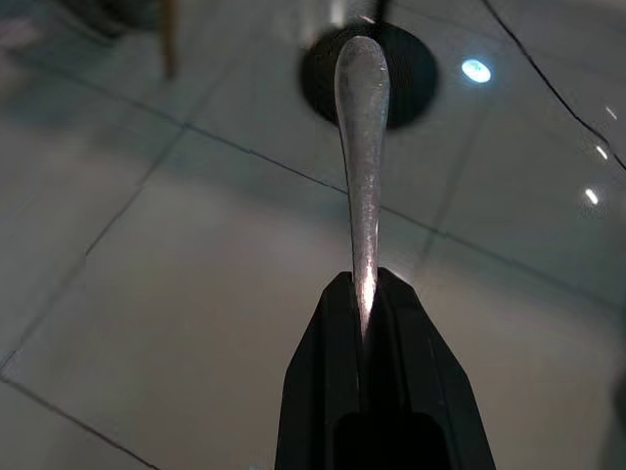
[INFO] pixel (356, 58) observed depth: 4.6 inches
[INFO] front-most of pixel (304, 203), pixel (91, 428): pixel (91, 428)
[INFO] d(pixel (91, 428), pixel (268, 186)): 21.5 inches
